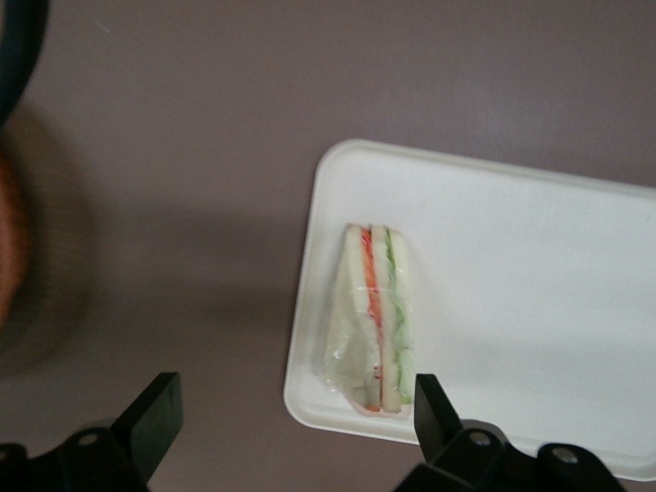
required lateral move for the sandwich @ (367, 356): right
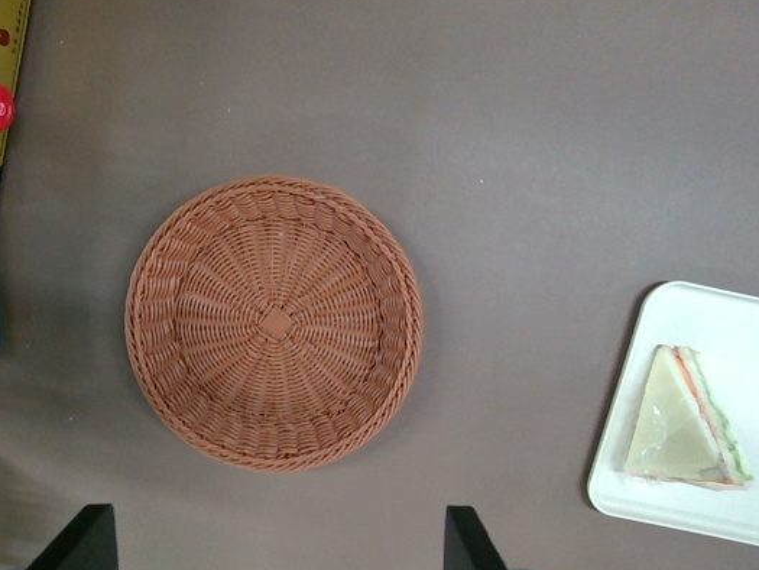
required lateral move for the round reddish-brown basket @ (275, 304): left
